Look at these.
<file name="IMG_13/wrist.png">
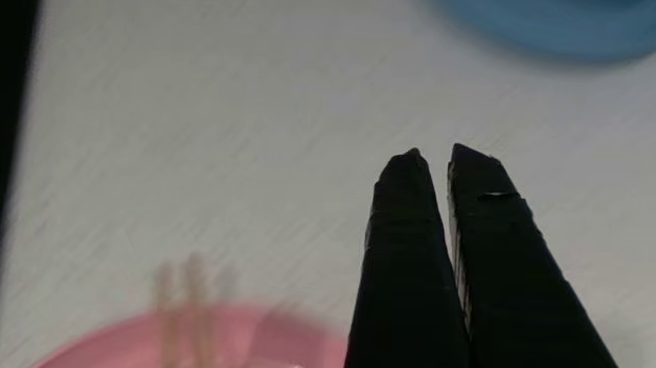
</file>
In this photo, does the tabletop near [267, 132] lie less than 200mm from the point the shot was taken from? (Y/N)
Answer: N.
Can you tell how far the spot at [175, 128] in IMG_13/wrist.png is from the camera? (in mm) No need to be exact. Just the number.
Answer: 354
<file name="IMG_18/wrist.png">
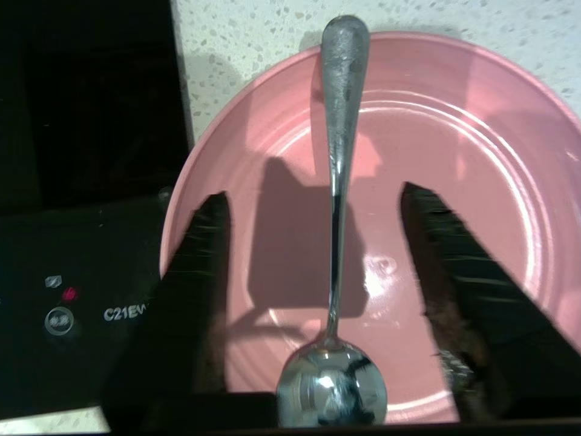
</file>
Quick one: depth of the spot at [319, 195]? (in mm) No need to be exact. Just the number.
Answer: 187
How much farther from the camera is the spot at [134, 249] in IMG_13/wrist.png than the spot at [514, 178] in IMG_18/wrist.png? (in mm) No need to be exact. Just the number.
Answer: 130
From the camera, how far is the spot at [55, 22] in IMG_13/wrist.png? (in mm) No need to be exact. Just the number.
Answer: 393
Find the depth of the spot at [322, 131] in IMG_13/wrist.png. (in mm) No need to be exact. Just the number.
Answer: 352
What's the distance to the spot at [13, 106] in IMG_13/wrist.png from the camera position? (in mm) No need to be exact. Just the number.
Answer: 357
